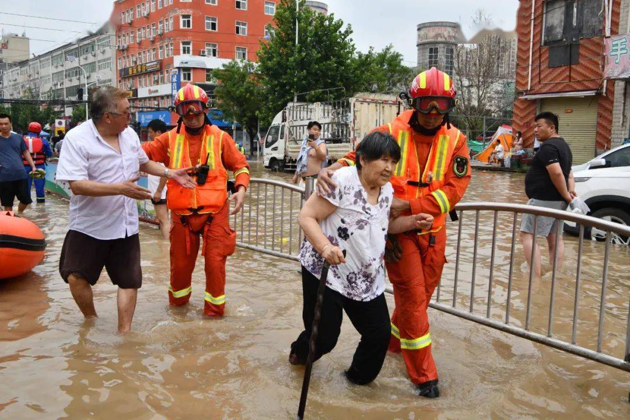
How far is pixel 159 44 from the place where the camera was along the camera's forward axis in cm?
5625

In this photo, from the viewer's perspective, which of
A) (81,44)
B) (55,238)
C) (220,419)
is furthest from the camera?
(81,44)

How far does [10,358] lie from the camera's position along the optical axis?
12.7 feet

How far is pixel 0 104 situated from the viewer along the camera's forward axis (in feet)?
262

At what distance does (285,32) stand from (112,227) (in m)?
29.0

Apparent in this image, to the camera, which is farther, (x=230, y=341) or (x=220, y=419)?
(x=230, y=341)

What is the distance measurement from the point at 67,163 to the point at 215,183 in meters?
1.20

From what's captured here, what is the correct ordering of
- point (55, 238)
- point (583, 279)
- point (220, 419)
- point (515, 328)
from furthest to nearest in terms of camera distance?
1. point (55, 238)
2. point (583, 279)
3. point (515, 328)
4. point (220, 419)

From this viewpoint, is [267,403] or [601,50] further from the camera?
[601,50]

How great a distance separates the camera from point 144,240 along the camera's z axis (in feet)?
26.9

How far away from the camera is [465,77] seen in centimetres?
3422

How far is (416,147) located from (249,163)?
2970 centimetres

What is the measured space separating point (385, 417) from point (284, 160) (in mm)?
21760

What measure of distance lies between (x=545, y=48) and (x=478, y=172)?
20.3 ft

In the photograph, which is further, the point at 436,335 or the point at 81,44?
the point at 81,44

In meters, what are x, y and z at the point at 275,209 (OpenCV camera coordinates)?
(-0.50, 0.00, 6.98)

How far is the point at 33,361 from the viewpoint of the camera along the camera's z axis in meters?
3.83

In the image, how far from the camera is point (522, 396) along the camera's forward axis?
349cm

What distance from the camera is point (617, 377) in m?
3.77

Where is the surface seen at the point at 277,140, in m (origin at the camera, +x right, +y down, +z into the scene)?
(-1.71, -3.14, 25.11)

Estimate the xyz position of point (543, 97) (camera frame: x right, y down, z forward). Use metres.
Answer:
(10.15, -4.99, 24.58)

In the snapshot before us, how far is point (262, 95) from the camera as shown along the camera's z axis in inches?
1299

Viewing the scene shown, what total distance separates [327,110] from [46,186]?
12.5 metres
